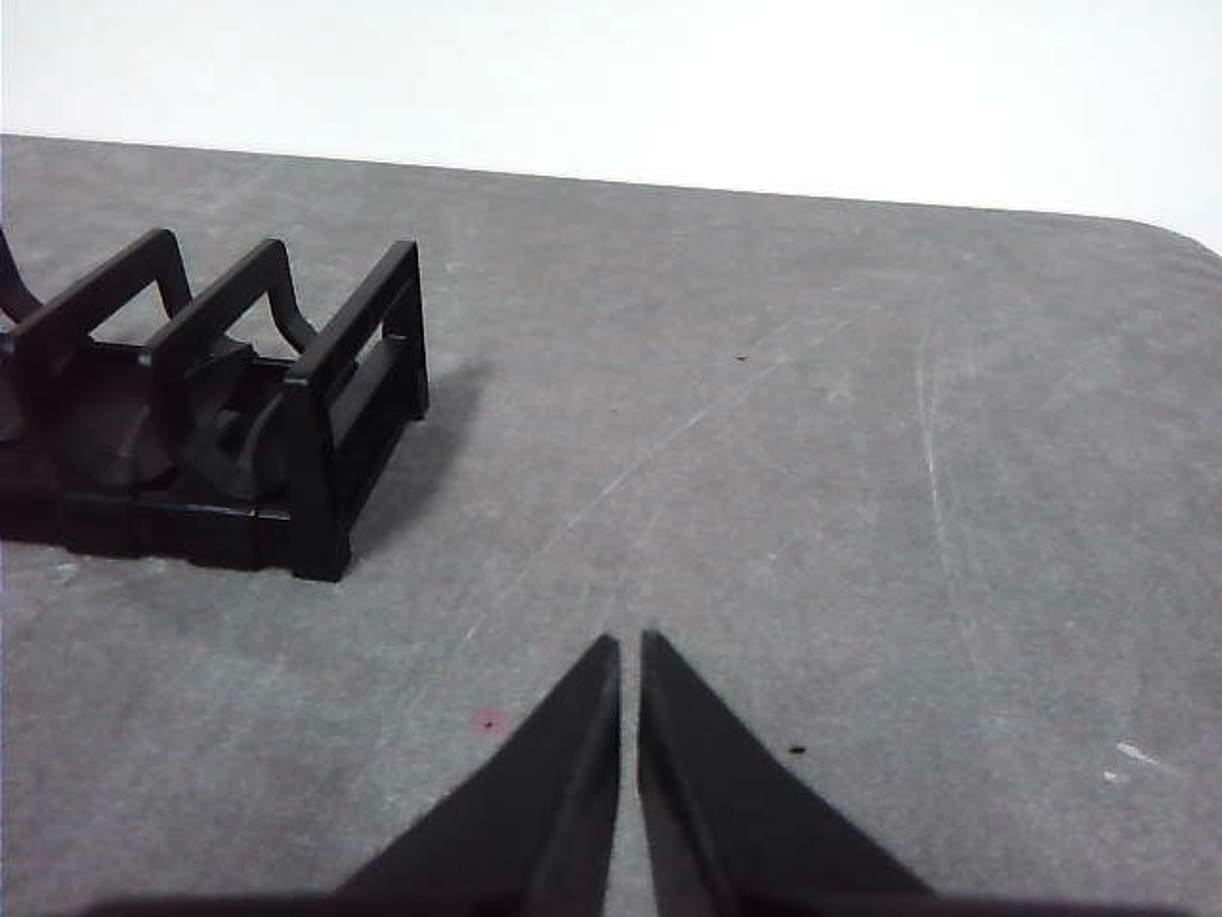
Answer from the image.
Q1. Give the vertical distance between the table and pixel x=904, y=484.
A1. 0.0 cm

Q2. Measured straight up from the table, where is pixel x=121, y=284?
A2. 6.8 cm

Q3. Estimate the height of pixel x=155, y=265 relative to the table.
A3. 6.6 cm

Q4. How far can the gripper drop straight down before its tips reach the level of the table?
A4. 11.4 cm

